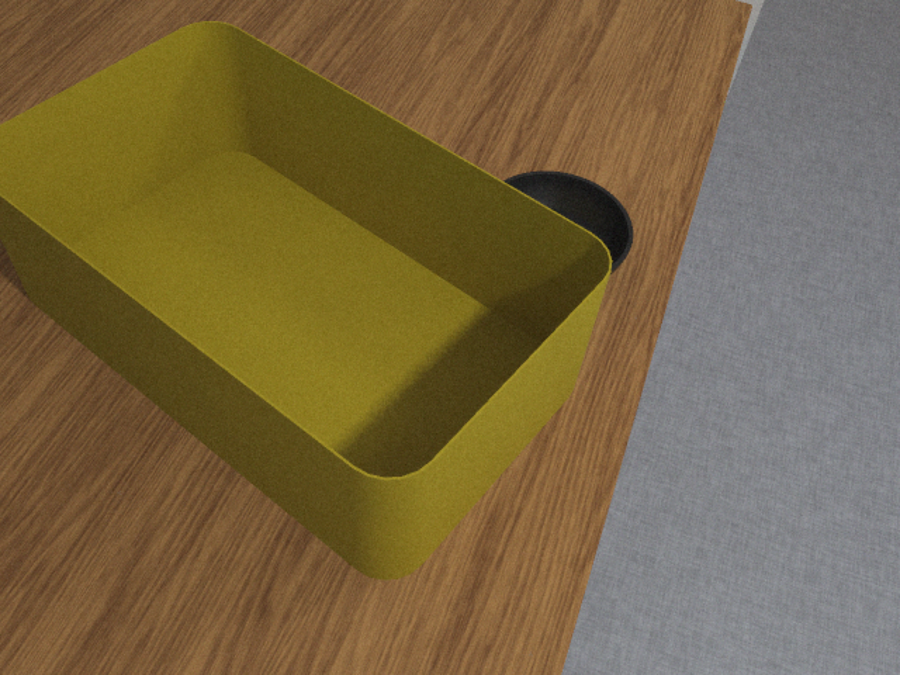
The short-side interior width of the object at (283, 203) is 23.3 cm.
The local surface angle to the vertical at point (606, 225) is 33 degrees.
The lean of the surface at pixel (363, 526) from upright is 0 degrees.
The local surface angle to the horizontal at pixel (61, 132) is 90 degrees.
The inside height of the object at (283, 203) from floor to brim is 13.4 cm.
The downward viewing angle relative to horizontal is 52 degrees.
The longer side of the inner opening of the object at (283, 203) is 39.7 cm.
